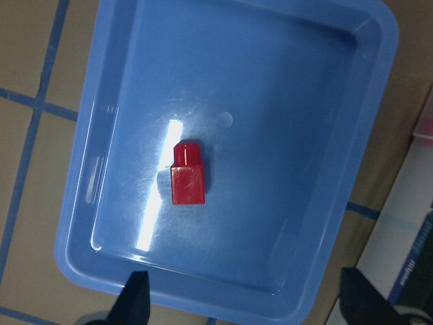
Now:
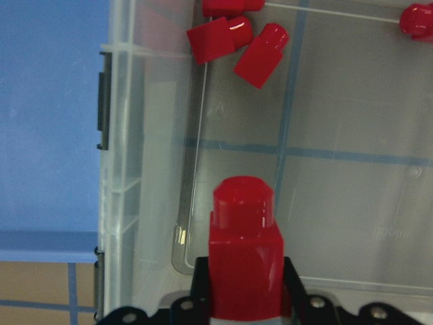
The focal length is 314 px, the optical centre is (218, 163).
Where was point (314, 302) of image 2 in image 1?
on the gripper
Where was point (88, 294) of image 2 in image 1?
out of view
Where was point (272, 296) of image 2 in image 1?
moved
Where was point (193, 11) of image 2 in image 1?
out of view
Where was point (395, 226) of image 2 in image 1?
out of view
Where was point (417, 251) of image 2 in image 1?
out of view
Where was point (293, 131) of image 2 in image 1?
out of view
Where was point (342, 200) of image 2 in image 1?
out of view
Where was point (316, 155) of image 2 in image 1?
out of view
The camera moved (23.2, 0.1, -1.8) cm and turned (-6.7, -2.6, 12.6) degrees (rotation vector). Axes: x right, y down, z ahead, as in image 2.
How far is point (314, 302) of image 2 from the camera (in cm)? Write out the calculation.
Same point in image 1: it moves with the camera, so can't triangulate
Estimated depth ~ 11.2 cm
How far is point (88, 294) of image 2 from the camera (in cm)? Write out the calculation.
Same point in image 1: out of view, so can't triangulate
Estimated depth ~ 41.0 cm
